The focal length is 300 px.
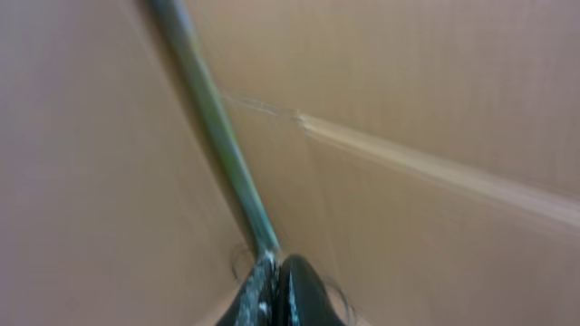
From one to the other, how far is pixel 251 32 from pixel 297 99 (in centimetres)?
10.0

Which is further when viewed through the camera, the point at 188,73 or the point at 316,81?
the point at 188,73

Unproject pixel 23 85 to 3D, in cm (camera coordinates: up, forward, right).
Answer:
(9.0, 34.6, -31.4)

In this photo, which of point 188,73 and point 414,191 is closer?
point 414,191

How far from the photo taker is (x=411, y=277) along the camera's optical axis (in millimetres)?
377

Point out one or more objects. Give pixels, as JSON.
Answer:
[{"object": "thin dark cord", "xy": [339, 291]}]

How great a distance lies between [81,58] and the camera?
0.37 m

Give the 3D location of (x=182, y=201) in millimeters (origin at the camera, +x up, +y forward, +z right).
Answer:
(-73, 538, -192)

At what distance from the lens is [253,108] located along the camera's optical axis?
0.46 metres

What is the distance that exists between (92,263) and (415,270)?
0.48 meters

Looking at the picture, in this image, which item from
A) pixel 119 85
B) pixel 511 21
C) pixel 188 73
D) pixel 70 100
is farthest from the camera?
pixel 188 73

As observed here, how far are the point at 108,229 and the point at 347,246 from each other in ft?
1.26

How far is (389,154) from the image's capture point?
293mm

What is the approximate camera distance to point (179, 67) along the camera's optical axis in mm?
458

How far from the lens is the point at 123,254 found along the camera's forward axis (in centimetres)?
49.6

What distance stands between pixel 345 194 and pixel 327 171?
38 millimetres

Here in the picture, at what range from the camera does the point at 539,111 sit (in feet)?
0.59

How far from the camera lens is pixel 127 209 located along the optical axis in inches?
18.71
